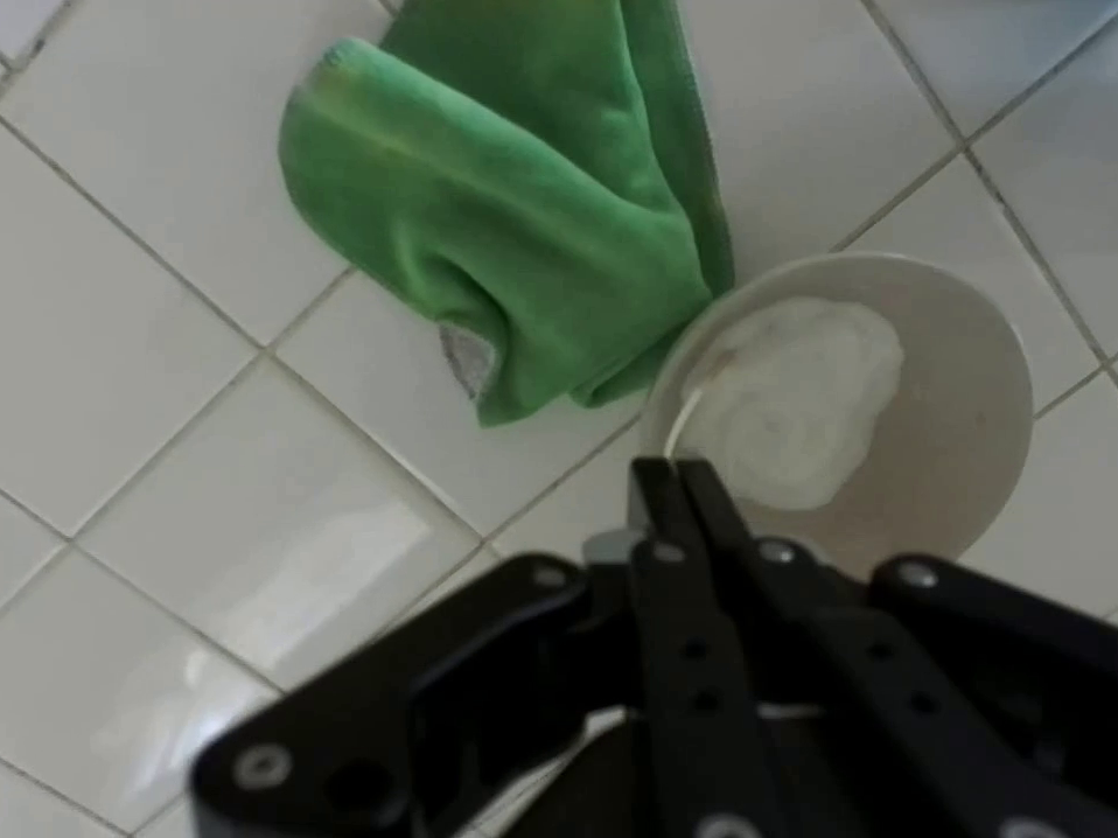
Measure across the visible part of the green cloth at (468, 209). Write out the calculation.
Real size ≈ 13.0 cm
Opposite edges: (323, 238), (712, 161)
Size in the image = √((712 − 323)² + (238 − 161)²) = 397 px
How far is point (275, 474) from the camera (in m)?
0.32
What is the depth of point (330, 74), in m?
0.24
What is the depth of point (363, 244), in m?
0.28
